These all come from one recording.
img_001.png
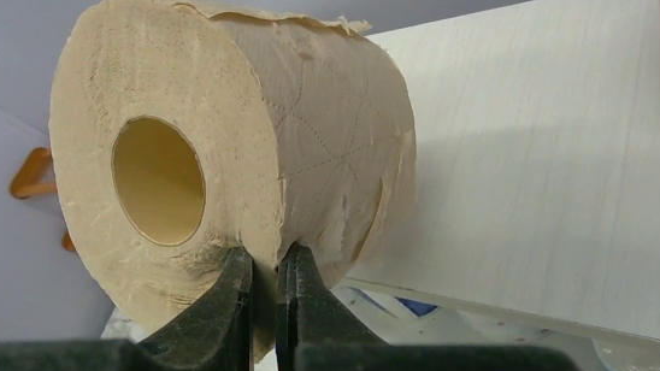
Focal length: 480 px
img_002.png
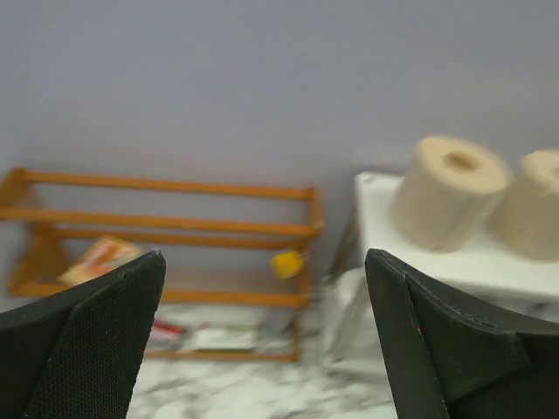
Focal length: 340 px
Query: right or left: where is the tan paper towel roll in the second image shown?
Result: right
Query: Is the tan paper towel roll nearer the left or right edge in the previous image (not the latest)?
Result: left
